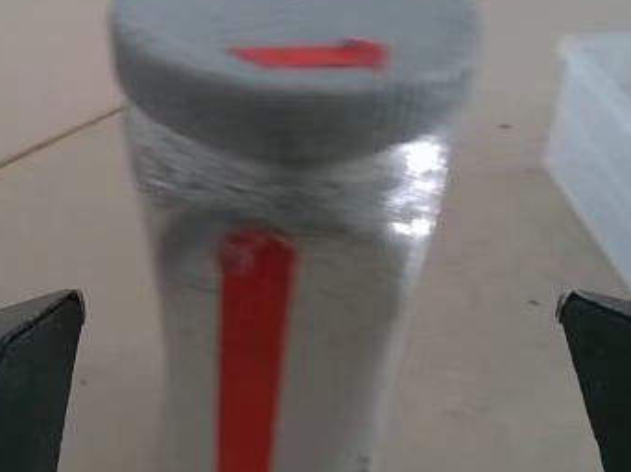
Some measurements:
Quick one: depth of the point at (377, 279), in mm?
Maybe 106 millimetres.
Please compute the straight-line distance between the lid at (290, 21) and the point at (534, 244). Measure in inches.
Best guess: 6 inches.
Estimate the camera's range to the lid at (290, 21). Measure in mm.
93 millimetres.
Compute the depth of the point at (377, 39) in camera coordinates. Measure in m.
The point at (377, 39) sits about 0.09 metres away.
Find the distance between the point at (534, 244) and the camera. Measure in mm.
The camera is 232 millimetres from the point at (534, 244).
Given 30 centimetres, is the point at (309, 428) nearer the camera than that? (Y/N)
Y
